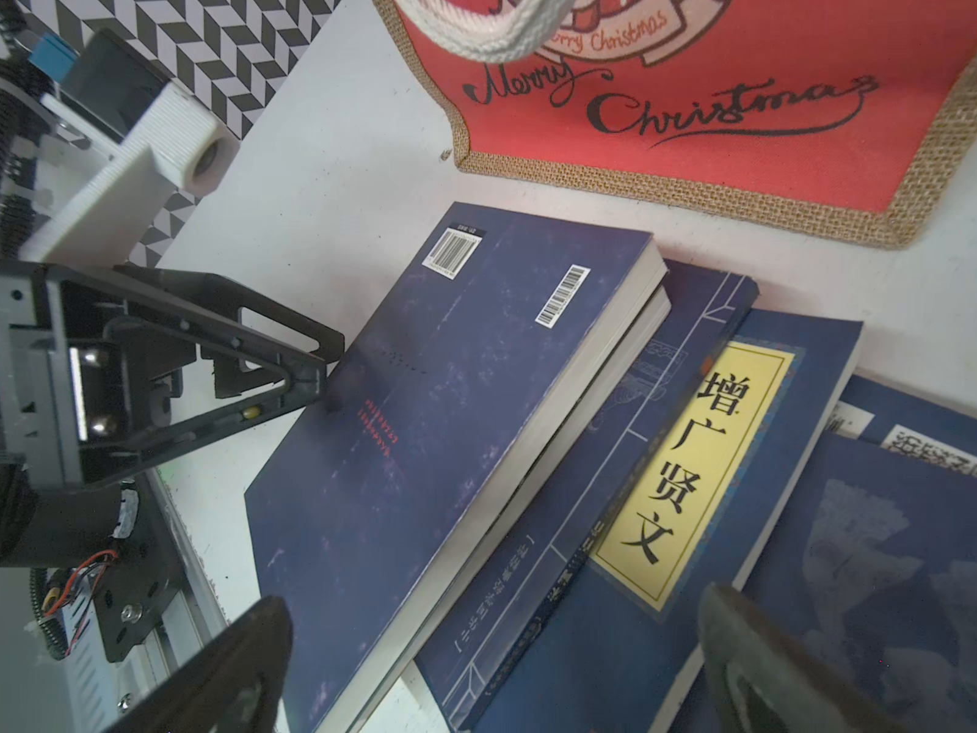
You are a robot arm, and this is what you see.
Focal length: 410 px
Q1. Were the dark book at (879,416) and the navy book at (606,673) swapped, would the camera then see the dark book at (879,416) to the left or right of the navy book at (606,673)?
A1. Left.

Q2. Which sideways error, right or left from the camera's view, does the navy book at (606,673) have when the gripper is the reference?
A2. Right.

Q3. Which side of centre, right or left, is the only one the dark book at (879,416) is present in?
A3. Right.

